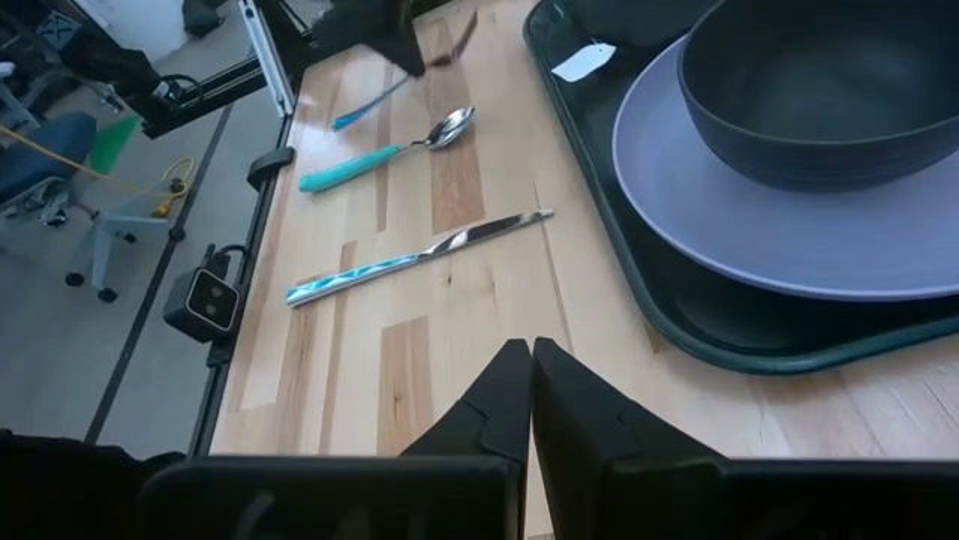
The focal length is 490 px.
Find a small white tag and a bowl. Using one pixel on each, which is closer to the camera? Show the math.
Small white tag: at (594, 54), depth ≈ 42.1 cm
Bowl: at (820, 80), depth ≈ 29.1 cm
Depths: 29.1 < 42.1
Closer to the camera: bowl
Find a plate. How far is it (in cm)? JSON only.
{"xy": [854, 246], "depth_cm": 25.4}
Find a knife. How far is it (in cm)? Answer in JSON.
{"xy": [304, 293], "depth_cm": 40.0}
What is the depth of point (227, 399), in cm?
37.6
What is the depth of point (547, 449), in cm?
8.7
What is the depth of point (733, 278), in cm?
24.9
